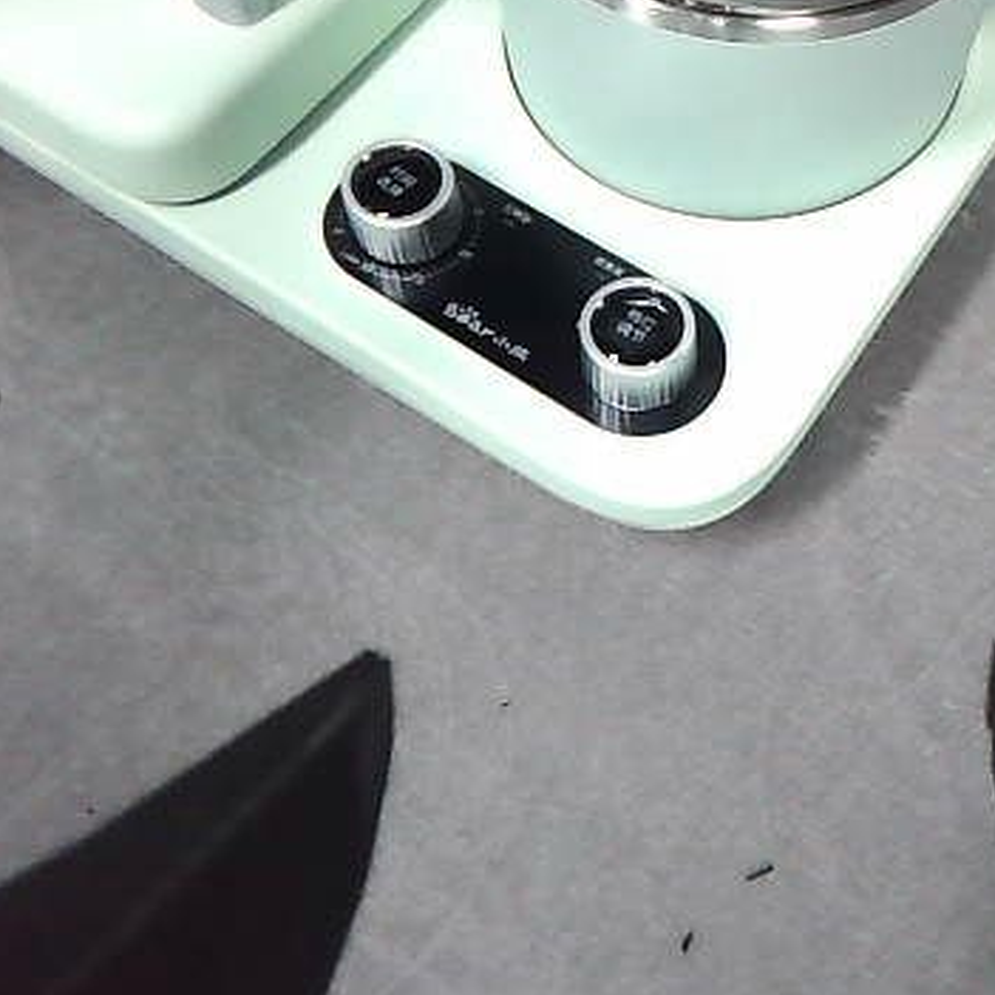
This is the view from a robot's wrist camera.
> After the gripper moves 12 cm in its pointing direction, are the fingertips beyond the point level with the steamer at (749, 63)?
No
> Which way — right or left — should the gripper move to back off from the steamer at (749, 63)?
Left
